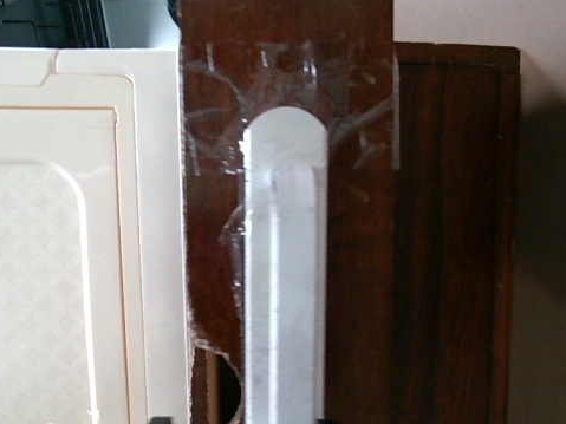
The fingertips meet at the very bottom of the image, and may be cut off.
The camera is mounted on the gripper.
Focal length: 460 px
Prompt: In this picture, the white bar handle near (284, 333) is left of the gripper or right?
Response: I'm going with right.

